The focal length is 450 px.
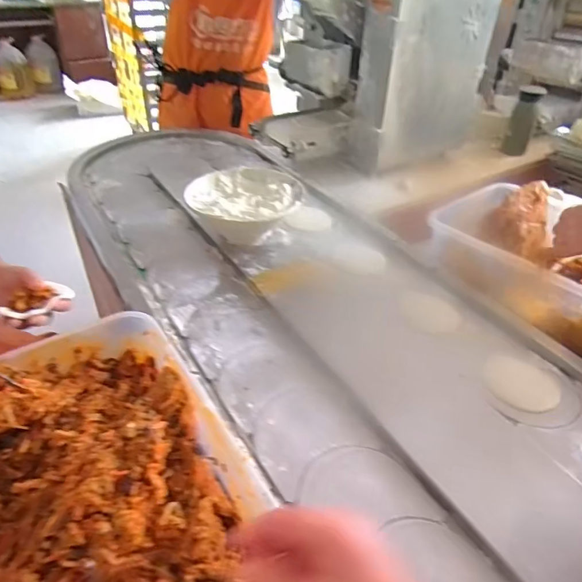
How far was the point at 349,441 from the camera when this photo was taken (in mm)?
556

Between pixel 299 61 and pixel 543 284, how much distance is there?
71.1cm

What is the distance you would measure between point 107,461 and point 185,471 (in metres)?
0.074

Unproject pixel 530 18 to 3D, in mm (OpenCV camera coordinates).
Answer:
(796, -905, 1510)

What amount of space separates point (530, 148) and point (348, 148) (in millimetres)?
550

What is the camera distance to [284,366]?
25.94 inches

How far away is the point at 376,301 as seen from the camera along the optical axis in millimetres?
771

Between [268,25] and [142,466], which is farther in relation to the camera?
[268,25]

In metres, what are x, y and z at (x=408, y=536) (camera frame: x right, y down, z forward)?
(0.121, 0.253, 0.467)

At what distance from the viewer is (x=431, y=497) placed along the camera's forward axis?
49.9 cm

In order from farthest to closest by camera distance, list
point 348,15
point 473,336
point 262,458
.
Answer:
1. point 348,15
2. point 473,336
3. point 262,458

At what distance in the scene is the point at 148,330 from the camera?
1.925 ft

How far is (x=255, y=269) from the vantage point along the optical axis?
0.821 m

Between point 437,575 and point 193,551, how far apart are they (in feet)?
0.788

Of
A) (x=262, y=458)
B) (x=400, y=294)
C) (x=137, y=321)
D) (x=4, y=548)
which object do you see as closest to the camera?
(x=4, y=548)

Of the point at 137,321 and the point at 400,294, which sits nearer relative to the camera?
the point at 137,321

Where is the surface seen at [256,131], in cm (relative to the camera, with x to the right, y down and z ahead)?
(-8.9, -40.6, 115.8)

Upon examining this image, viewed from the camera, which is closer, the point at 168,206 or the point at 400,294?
the point at 400,294

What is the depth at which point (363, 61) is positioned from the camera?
103.0 cm

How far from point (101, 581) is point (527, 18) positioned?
6.132 feet

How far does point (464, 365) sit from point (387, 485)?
23.0cm

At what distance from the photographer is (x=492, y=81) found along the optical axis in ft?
5.372

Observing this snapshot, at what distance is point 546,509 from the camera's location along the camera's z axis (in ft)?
1.748
